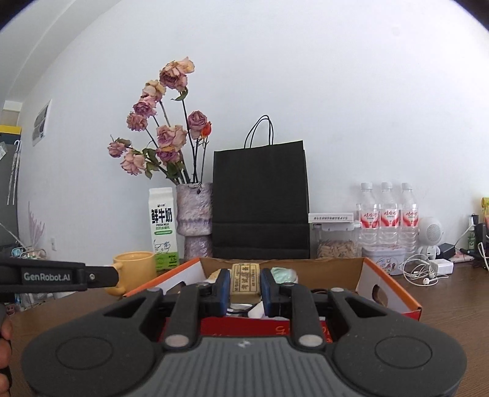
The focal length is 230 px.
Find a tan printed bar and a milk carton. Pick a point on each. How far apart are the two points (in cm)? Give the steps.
Tan printed bar: at (245, 279), depth ≈ 13.7 cm
Milk carton: at (163, 227), depth ≈ 60.3 cm
Difference in the image plane ≈ 22.8 cm
Depth difference = 60.3 - 13.7 = 46.6 cm
Distance = √(difference in the image plane² + depth difference²) = √(22.8² + 46.6²) = 51.9 cm
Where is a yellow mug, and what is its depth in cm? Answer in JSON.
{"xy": [134, 266], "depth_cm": 40.7}
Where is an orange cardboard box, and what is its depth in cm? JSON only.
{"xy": [388, 284], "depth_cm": 25.1}
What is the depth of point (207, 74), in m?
0.705
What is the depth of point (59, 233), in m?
1.111
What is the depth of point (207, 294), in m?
0.097
